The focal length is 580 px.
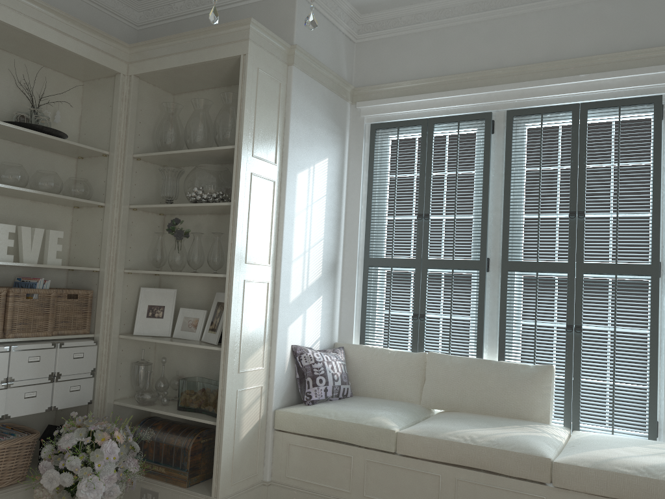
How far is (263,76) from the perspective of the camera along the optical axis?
3349 millimetres

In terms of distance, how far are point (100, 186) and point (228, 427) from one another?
5.70 ft

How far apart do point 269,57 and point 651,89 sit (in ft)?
7.27

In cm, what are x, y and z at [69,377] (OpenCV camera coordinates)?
(-152, 74, 332)

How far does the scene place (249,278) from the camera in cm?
326

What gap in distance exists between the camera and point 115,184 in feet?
11.9

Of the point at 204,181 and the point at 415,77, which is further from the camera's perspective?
the point at 415,77

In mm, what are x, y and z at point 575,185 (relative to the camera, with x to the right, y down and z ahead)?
(1447, -382, 3436)

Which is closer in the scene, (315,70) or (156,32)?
(315,70)

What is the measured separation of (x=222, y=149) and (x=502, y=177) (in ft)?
5.82

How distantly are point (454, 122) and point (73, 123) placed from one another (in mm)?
2533

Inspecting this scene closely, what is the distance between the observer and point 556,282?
3451 millimetres

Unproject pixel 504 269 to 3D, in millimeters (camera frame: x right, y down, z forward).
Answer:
(1075, 128, 3592)

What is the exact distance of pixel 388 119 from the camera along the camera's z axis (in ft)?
13.5

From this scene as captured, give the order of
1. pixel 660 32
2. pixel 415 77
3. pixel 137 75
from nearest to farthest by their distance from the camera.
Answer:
pixel 660 32 → pixel 137 75 → pixel 415 77

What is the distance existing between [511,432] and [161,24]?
3.54 m

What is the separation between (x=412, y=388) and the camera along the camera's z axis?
368 centimetres

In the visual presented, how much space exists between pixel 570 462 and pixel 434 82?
2.51 meters

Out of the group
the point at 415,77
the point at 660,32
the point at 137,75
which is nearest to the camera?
the point at 660,32

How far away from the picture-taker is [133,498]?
11.0ft

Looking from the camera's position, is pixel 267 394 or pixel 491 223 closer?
pixel 267 394

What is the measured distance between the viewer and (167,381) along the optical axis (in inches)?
146

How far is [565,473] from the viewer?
262 centimetres
